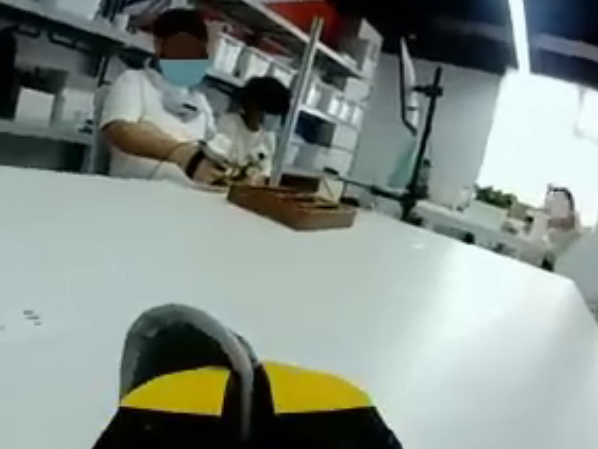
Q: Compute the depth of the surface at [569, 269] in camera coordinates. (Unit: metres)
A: 5.21
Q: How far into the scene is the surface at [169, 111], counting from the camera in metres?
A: 1.53
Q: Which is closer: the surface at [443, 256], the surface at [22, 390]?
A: surface at [22, 390]
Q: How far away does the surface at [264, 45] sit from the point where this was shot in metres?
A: 3.85
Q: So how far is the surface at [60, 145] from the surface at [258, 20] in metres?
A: 1.76
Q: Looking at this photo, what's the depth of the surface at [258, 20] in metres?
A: 3.21
